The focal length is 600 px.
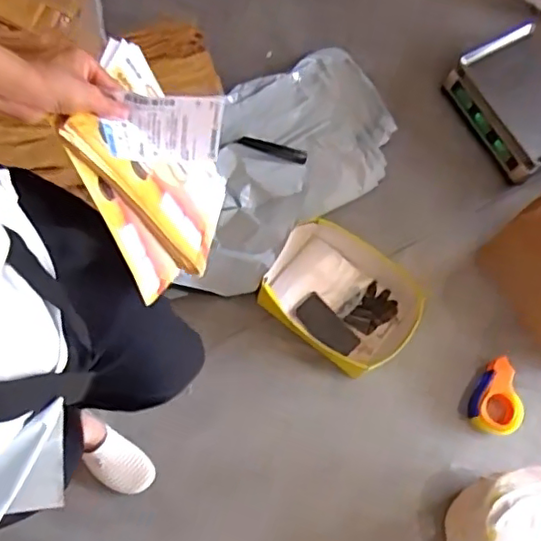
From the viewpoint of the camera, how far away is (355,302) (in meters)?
1.376

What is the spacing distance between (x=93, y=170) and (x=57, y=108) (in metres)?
0.068

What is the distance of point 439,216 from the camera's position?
1498mm

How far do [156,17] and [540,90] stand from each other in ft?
3.163

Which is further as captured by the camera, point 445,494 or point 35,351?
point 445,494

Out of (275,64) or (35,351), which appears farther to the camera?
(275,64)

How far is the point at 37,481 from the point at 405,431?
0.926 metres

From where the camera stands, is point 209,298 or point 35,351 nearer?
point 35,351

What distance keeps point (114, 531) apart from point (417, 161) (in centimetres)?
112.2

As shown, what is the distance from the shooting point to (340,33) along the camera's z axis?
1712 mm

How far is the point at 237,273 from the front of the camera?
1.302 m

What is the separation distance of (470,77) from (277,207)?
0.564 m

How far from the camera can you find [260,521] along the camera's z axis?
125.5 cm

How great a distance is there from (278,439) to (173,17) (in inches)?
42.75

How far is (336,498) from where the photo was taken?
1.278 m

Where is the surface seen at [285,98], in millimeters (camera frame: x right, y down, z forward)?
(36, -420, 1503)

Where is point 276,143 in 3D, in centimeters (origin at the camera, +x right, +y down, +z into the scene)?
(1.4, -30.3, 146.6)

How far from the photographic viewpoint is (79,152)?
1.899 feet

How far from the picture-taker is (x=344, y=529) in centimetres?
124.9

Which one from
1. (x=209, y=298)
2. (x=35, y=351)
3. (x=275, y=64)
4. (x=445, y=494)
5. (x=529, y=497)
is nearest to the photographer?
(x=35, y=351)

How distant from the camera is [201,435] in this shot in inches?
52.38

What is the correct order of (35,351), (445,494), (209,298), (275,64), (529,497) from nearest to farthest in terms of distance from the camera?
(35,351) → (529,497) → (445,494) → (209,298) → (275,64)

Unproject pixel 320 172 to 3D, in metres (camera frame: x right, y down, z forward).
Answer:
(0.117, -0.230, 1.446)
